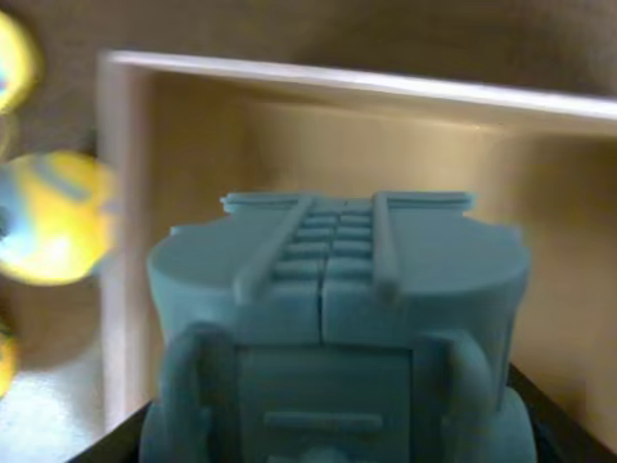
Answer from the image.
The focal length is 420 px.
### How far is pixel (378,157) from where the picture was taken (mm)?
The depth is 195 millimetres.

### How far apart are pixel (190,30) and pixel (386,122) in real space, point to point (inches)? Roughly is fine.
Around 4 inches.

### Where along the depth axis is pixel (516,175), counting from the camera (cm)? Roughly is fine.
The camera is 19 centimetres from pixel (516,175).

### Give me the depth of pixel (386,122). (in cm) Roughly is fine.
Looks like 19 centimetres.

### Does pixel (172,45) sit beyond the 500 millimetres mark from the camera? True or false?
false

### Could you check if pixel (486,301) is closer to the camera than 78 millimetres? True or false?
true

